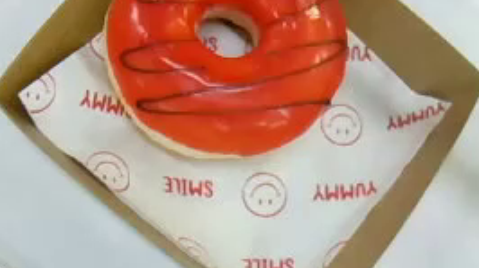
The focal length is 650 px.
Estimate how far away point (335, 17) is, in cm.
23.7
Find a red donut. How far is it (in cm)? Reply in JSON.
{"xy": [209, 105], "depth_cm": 22.7}
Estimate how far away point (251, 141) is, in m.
0.231
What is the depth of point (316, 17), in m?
0.234
